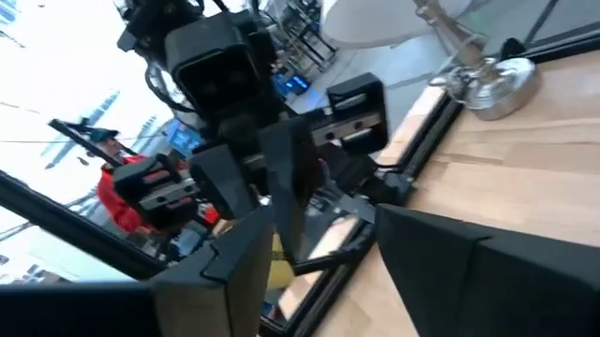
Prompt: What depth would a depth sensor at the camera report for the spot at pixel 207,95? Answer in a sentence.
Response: I'd estimate 0.192 meters.

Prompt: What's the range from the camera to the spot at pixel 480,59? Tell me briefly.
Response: Approximately 0.547 meters.

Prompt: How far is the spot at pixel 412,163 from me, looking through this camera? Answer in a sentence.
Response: I'd estimate 0.662 meters.

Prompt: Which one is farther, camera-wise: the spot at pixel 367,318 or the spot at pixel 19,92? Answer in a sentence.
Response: My answer is the spot at pixel 19,92.

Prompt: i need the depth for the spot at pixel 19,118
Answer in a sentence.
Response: I'd say 2.761 meters.

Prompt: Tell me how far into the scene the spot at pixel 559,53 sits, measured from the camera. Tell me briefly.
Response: 0.533 meters, roughly.

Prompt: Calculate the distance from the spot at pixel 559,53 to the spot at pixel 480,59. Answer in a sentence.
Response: My estimate is 0.132 meters.

